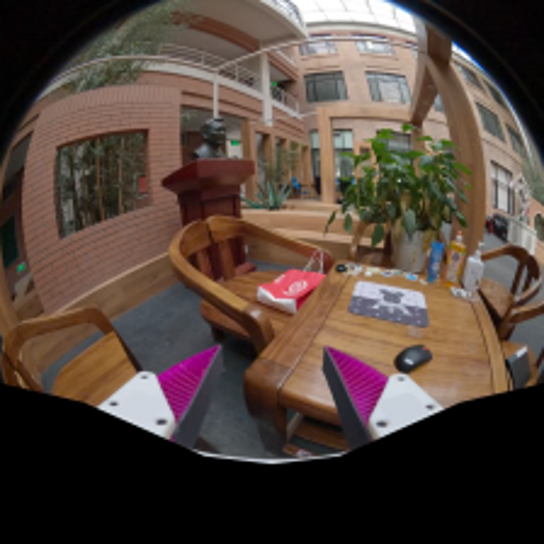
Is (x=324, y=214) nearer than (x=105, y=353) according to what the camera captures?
No

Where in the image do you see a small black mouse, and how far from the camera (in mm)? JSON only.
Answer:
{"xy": [414, 358], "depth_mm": 344}

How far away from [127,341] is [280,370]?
55.31 inches

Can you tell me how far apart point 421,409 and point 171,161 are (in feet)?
7.696

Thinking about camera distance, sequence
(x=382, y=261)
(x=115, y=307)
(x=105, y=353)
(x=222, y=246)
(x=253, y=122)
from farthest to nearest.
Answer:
(x=253, y=122) → (x=115, y=307) → (x=382, y=261) → (x=222, y=246) → (x=105, y=353)

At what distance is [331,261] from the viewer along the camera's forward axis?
1.045 m

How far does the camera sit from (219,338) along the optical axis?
127.7cm

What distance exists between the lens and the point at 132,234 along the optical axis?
1606mm

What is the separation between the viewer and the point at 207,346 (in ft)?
4.070

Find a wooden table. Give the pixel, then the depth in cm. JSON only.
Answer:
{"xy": [329, 336], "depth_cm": 48.3}

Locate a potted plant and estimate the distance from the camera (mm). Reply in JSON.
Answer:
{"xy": [397, 185], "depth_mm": 947}

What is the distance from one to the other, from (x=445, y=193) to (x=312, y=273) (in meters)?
0.921

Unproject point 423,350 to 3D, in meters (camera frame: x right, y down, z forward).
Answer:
(0.334, 0.176, 0.353)

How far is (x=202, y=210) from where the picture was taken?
152.0cm

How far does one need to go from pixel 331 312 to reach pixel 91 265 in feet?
6.012

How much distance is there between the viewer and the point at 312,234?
6.879 ft

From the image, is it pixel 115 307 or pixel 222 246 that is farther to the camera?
pixel 115 307

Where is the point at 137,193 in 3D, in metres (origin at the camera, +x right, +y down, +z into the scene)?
(-1.273, -0.737, 1.602)

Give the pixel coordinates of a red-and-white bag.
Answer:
(292, 290)

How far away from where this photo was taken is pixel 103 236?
134.5 centimetres

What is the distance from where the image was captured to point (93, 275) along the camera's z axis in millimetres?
1306
